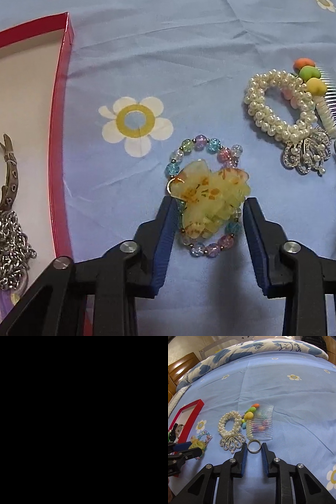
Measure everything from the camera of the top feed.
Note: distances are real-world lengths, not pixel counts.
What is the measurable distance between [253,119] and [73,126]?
0.127 meters

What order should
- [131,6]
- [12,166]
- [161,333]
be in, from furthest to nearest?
1. [131,6]
2. [12,166]
3. [161,333]

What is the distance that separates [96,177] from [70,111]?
2.11 inches

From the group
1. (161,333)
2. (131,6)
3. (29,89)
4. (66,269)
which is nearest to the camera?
(66,269)

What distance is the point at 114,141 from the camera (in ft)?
0.481

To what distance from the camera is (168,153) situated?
14.5cm

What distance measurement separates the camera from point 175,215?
118 millimetres

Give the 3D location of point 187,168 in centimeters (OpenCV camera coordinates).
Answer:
(1.1, 0.0, 13.0)

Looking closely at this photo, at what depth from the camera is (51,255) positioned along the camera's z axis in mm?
122

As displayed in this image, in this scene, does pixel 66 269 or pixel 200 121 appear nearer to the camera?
pixel 66 269

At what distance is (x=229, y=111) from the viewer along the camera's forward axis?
0.512 feet

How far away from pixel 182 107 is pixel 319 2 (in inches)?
11.51

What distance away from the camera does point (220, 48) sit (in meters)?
0.174

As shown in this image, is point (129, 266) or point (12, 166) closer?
point (129, 266)

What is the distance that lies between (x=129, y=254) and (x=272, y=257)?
0.052m

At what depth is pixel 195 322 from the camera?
112 mm

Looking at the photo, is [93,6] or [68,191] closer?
[68,191]

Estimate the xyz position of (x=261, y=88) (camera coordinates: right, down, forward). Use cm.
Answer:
(6.8, -5.9, 15.4)

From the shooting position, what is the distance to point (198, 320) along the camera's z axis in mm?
113

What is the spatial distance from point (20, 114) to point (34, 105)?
1.5 cm

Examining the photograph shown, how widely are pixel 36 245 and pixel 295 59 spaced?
25.9 centimetres

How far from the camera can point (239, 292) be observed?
0.118 m

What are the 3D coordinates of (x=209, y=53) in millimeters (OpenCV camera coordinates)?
(32, -95, 172)
